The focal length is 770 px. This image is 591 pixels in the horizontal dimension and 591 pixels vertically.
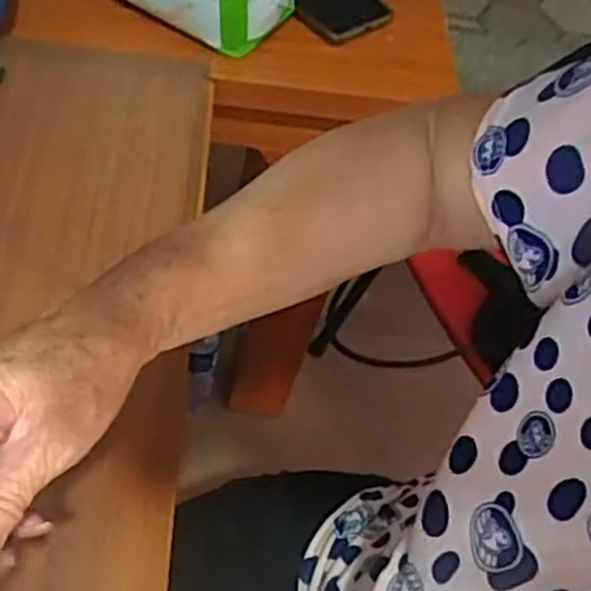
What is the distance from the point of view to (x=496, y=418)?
0.356 metres

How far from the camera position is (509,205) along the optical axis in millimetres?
374

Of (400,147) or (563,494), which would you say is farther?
(400,147)

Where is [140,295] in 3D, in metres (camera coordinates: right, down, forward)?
(-0.062, 0.000, 0.304)

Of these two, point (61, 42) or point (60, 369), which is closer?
point (60, 369)

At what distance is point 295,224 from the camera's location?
36.3cm

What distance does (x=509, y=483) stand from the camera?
0.334 metres

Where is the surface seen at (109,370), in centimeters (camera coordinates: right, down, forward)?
(-7.1, 2.9, 28.4)

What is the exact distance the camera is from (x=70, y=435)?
266 millimetres

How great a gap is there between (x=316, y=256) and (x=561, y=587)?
17.8cm

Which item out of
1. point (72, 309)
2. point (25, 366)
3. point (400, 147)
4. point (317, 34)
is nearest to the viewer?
point (25, 366)

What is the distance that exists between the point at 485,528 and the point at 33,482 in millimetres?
195

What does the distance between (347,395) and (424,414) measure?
0.118 meters

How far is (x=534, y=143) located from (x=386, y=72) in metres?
0.392

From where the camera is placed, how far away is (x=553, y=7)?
248.8cm

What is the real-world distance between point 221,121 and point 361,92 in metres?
0.125

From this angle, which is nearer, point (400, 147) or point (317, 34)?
point (400, 147)

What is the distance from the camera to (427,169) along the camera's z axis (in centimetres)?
40.7

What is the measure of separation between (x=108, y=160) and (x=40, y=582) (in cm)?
30.6

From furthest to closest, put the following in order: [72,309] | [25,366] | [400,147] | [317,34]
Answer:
1. [317,34]
2. [400,147]
3. [72,309]
4. [25,366]

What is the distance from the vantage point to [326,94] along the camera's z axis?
693mm

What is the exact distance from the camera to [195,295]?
0.328m

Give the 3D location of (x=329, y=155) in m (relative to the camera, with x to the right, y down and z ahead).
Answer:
(0.015, -0.067, 0.389)
